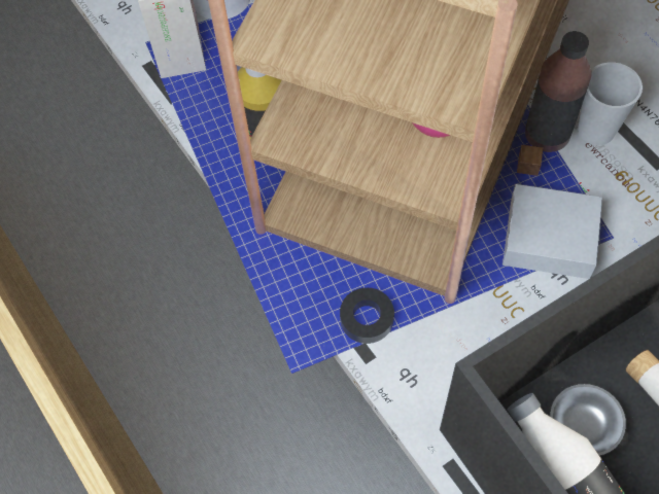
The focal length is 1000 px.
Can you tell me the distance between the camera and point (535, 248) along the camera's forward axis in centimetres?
117.6

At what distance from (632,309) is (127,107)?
158.0cm

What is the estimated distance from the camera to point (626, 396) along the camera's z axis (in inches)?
44.65

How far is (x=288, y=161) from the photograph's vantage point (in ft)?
3.503

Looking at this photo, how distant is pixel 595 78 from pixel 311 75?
48.1 centimetres

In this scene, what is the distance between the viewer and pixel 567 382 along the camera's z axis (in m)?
1.144

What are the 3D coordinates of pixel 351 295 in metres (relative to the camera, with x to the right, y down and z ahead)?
(0.026, 0.058, 1.180)

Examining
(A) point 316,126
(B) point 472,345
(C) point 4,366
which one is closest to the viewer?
(A) point 316,126

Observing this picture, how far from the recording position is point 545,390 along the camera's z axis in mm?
1140

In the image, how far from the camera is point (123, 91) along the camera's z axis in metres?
2.440

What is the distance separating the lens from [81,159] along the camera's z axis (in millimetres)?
2356

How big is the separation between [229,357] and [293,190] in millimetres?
941

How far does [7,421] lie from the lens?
81.56 inches

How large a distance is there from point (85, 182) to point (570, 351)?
58.46 inches

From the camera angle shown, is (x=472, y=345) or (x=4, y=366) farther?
(x=4, y=366)

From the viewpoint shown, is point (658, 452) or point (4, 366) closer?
point (658, 452)

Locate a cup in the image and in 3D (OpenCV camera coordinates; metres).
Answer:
[612,92], at (0.355, -0.195, 1.262)

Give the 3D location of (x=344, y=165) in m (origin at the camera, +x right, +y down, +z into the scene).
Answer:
(0.016, -0.087, 1.063)
